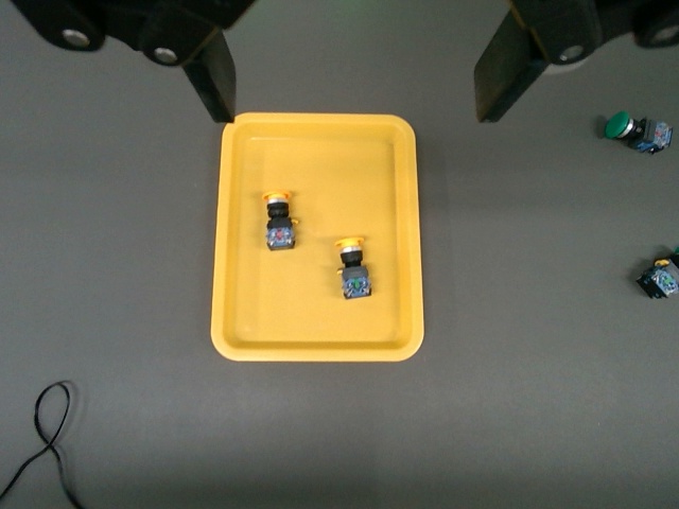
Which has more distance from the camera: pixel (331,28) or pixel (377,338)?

pixel (331,28)

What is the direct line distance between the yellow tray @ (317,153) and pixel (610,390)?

51.2 cm

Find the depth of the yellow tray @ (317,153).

58.7 cm

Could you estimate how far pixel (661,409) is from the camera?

53.9 cm

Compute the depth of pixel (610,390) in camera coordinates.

54.1 cm

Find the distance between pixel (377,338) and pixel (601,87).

52.2 cm

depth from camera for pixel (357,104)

60.9 cm

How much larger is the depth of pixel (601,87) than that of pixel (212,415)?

11.4 cm

